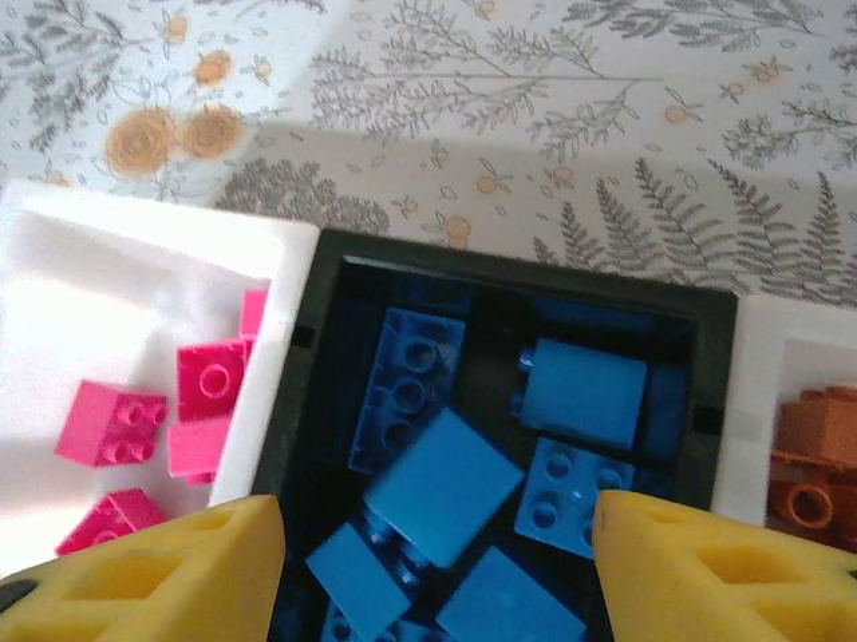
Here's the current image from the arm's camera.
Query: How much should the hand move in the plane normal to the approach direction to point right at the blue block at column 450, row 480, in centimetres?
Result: It's 0.5 centimetres right and 4.2 centimetres down in the gripper's frame.
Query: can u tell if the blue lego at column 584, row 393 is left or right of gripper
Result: The blue lego at column 584, row 393? right.
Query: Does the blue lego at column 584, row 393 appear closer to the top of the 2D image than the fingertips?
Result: Yes.
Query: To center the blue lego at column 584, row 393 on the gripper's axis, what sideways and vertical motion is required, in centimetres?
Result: The in-plane displacement from the gripper axis to the blue lego at column 584, row 393 amounts to 5.1 centimetres right and 2.7 centimetres down.
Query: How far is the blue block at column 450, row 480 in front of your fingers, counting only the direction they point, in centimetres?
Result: 5.6 centimetres ahead.
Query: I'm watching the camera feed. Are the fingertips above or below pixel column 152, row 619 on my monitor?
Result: In the camera image, the fingertips are above pixel column 152, row 619.
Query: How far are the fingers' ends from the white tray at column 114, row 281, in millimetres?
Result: Roughly 197 millimetres.
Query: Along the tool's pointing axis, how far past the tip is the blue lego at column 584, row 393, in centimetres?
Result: Around 8.1 centimetres forward.
